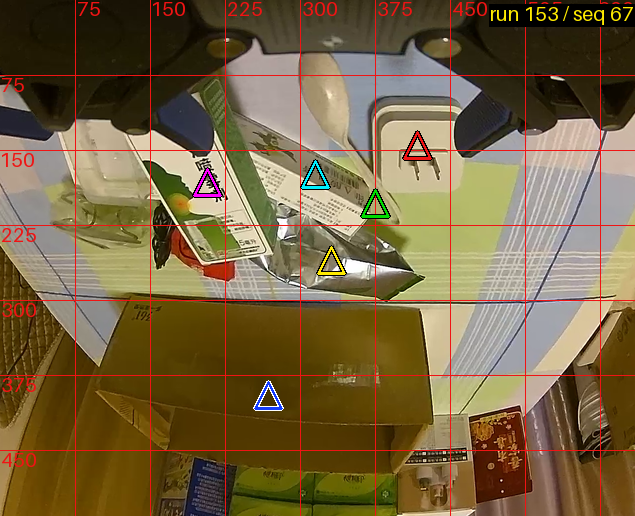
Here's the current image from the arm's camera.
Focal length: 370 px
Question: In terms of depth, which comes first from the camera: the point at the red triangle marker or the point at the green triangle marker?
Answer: point at the red triangle marker

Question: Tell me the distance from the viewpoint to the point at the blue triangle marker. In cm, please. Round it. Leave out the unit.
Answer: 31

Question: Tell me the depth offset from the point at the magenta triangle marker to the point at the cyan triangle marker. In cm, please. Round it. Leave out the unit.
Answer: 4

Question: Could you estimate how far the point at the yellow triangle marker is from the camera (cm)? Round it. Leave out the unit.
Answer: 28

